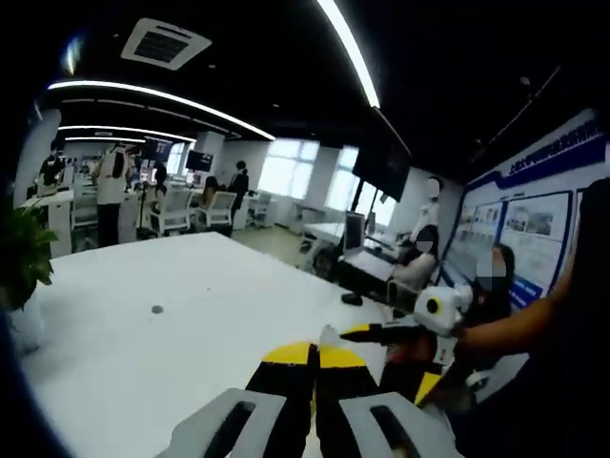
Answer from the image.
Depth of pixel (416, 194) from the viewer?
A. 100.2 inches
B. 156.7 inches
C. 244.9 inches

B. 156.7 inches

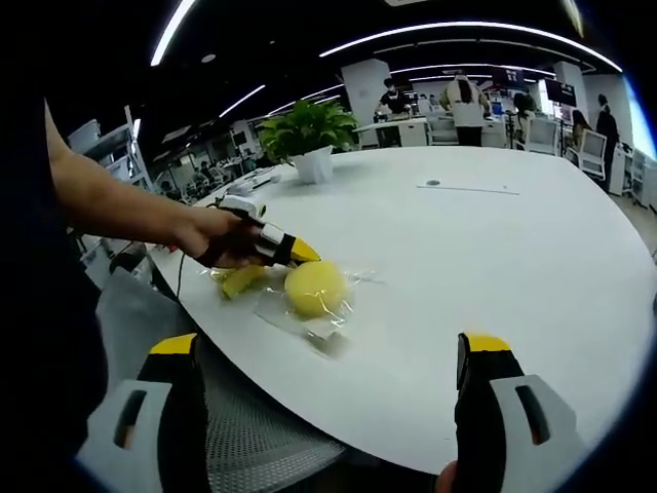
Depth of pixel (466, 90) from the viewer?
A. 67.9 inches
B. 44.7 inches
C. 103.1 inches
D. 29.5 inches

A. 67.9 inches

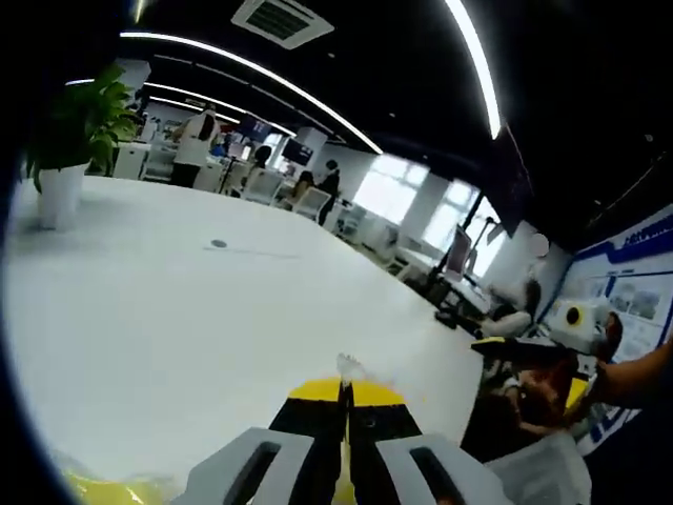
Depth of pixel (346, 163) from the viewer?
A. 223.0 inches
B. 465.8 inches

A. 223.0 inches

